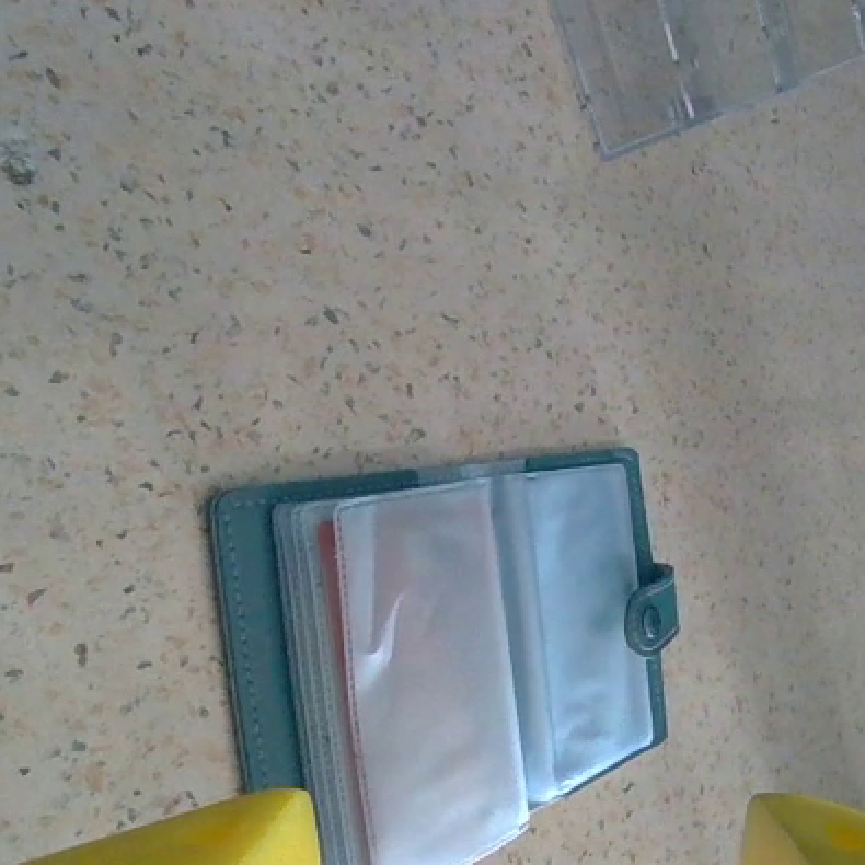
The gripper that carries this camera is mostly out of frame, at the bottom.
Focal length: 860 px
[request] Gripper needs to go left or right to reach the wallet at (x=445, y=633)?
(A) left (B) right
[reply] A
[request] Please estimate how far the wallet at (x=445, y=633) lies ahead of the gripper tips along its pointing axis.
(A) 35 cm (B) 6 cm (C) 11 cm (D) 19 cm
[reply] C
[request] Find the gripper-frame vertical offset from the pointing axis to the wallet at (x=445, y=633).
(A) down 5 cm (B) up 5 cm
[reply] A
